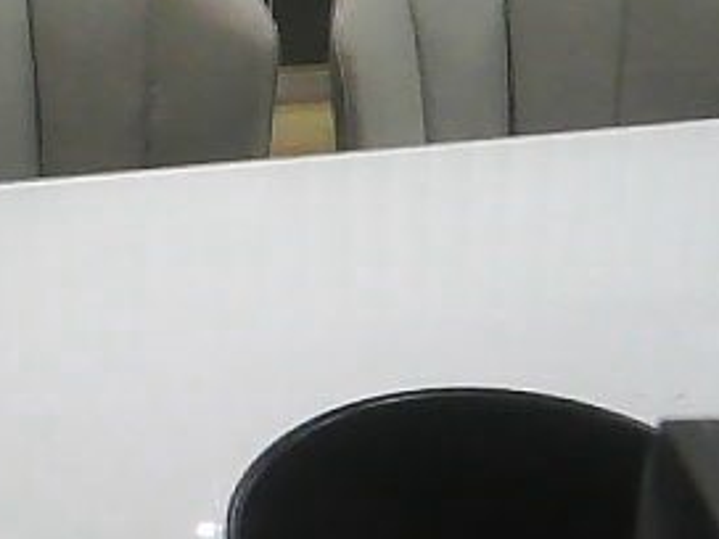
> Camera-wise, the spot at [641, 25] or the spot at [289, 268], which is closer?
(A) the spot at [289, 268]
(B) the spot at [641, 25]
A
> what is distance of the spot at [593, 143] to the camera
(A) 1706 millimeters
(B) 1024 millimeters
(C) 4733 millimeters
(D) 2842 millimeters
B
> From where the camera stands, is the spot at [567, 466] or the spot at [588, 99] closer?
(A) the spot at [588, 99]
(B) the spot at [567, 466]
B
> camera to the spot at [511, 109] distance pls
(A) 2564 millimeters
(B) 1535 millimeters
B
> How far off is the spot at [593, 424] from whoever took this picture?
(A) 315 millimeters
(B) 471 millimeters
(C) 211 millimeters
B
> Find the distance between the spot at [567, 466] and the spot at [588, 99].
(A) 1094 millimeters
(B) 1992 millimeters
A
